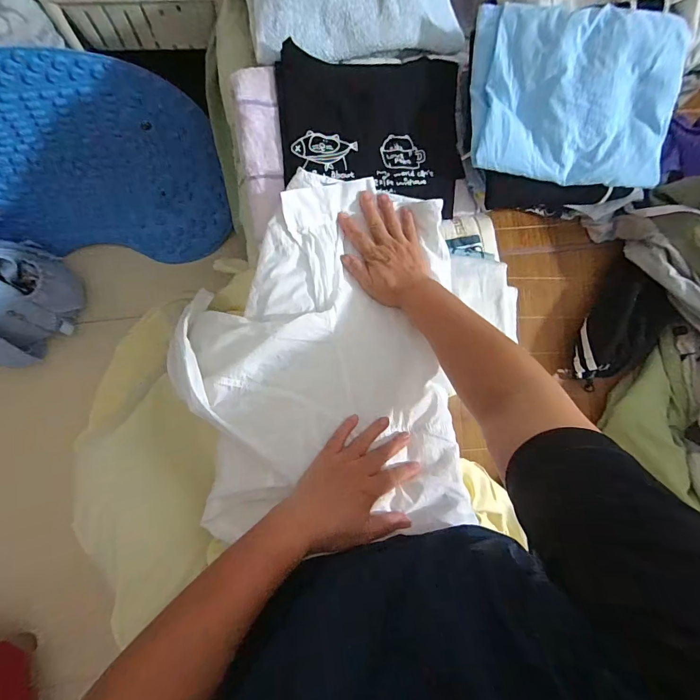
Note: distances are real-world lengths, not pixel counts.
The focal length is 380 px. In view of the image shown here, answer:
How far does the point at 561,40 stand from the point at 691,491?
2.033ft

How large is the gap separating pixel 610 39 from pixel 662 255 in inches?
11.68

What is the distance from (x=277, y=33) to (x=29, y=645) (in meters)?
1.28

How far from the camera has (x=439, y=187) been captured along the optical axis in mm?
554

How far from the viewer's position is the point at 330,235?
0.53m

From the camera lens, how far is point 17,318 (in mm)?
767

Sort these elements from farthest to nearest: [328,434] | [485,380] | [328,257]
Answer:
[328,257] → [328,434] → [485,380]

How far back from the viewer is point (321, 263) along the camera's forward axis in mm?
503

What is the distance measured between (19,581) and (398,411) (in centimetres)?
138.6

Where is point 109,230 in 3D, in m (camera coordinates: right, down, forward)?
(-0.591, -0.294, 0.933)

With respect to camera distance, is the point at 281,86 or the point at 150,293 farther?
the point at 150,293

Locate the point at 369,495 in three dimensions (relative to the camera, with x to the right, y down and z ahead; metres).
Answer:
(0.020, 0.149, 0.387)

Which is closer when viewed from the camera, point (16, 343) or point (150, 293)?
point (16, 343)

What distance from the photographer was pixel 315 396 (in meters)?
0.44

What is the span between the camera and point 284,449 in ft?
1.36

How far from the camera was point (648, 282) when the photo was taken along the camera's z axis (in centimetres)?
58.4

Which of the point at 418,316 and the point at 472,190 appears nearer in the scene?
the point at 418,316

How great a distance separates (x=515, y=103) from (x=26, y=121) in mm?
809

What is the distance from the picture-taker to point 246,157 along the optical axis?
52.2cm

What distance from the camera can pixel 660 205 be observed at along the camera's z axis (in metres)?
0.56

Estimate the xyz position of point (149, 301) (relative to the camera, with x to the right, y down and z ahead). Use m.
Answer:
(-0.570, -0.139, 1.079)

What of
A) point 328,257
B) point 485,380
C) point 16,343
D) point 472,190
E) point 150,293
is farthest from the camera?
point 150,293

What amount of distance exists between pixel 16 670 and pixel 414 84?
1265 mm
